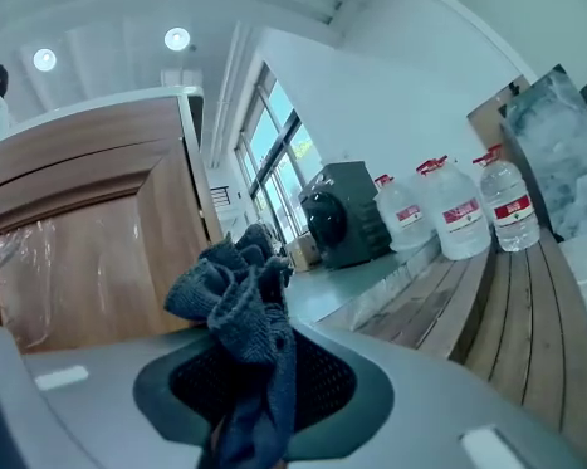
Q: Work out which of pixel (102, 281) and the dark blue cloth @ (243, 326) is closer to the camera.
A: dark blue cloth @ (243, 326)
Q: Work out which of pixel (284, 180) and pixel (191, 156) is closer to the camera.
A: pixel (191, 156)
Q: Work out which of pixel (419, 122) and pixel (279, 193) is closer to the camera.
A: pixel (419, 122)
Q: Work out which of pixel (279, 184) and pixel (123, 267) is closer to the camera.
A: pixel (123, 267)
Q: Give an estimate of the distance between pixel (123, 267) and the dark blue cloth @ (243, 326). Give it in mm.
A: 119
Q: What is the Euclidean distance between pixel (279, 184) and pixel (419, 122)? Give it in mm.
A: 3224
